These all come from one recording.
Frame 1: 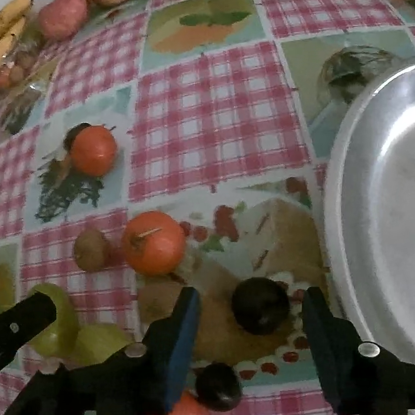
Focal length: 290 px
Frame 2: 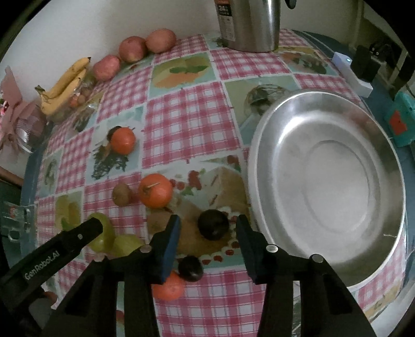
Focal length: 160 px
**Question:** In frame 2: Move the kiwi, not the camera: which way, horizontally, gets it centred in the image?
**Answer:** right

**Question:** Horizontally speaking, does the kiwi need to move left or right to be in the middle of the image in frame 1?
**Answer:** right

